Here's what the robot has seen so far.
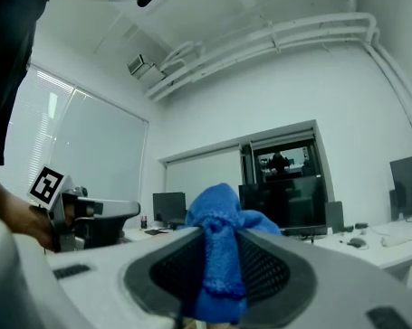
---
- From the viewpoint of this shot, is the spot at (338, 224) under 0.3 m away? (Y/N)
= N.
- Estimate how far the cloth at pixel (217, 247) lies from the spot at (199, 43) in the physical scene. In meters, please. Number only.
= 2.14
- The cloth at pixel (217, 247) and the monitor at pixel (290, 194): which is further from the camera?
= monitor
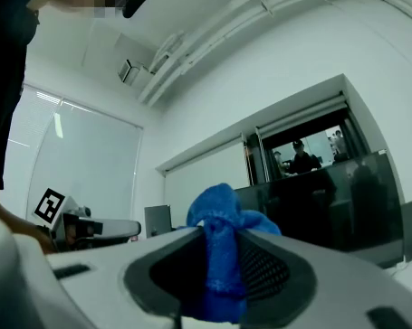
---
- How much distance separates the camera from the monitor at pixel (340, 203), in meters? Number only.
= 0.30
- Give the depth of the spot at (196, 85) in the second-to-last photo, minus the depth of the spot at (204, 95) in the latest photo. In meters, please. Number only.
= 0.63
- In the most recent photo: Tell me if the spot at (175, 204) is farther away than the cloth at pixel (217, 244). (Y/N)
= Y.
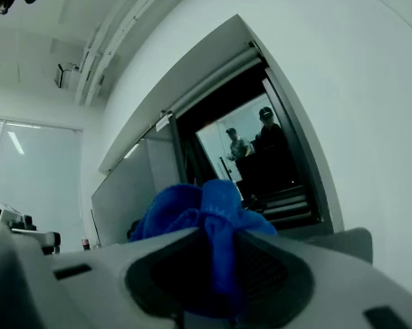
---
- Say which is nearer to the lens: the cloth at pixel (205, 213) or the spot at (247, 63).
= cloth at pixel (205, 213)
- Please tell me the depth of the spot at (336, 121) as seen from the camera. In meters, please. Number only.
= 0.20
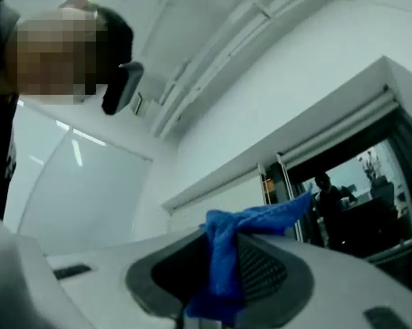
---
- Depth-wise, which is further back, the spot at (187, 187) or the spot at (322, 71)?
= spot at (187, 187)
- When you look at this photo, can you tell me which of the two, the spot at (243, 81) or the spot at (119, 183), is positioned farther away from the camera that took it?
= spot at (119, 183)
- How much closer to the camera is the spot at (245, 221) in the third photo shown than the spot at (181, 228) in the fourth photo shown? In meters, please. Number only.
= 1.18
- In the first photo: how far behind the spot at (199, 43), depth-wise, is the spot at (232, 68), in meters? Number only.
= 0.28
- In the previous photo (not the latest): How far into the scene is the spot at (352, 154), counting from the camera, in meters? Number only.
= 0.18
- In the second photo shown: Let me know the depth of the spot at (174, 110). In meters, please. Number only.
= 1.90
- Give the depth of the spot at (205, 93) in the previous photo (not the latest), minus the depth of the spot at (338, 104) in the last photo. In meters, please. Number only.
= 0.31
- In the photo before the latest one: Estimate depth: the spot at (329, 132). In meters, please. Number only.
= 0.21
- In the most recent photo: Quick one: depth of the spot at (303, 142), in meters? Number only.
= 0.61
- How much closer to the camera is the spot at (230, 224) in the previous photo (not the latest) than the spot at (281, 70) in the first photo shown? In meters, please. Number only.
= 1.19
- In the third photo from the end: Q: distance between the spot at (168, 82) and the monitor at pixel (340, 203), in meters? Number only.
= 2.03
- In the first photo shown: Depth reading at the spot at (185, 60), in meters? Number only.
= 1.61
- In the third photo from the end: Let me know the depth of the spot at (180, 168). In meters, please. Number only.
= 1.67
